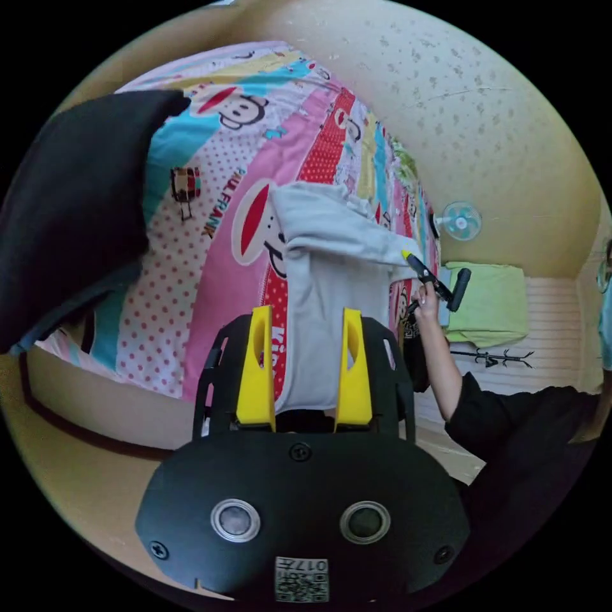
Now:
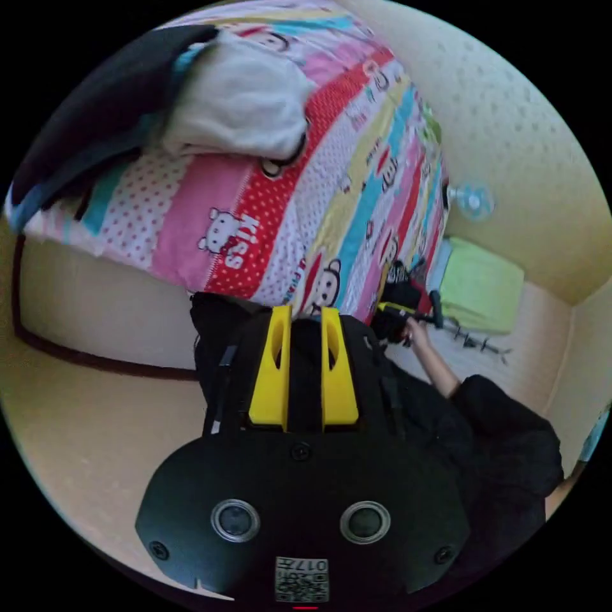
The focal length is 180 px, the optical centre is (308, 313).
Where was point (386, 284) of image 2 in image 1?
[404, 341]
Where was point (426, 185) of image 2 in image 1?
[416, 224]
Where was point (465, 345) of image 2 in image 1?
[487, 365]
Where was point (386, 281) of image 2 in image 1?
[404, 338]
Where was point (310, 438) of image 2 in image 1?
on the gripper
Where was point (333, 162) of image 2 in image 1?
hidden
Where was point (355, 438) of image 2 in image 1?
on the gripper
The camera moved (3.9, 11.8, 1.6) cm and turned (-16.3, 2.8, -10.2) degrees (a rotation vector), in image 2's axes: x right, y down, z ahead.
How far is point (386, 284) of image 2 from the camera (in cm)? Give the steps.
Match in image 1: (404, 341)
Lens distortion: too large to triangulate
Estimated depth ≈ 78.1 cm
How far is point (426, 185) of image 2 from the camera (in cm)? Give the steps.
Match in image 1: (416, 224)
Lens distortion: too large to triangulate
Estimated depth ≈ 85.9 cm
